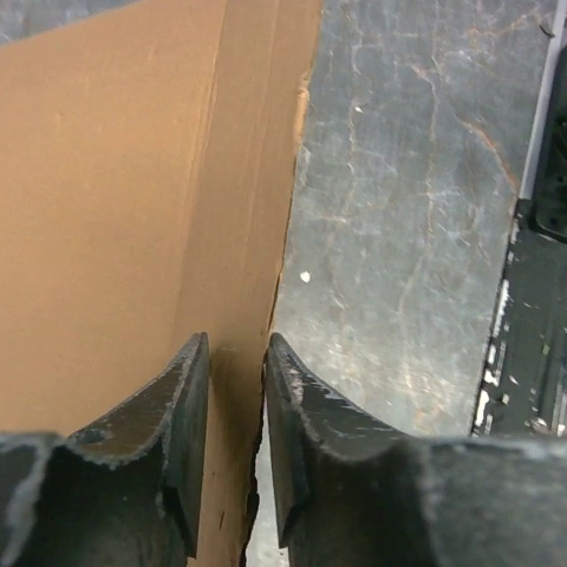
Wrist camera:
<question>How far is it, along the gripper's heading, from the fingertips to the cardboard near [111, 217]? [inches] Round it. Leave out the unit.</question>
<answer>3</answer>
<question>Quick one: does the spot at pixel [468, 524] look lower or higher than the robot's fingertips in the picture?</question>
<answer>lower</answer>
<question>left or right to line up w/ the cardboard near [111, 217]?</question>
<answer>left</answer>
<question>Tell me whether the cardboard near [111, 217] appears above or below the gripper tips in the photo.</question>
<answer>above</answer>
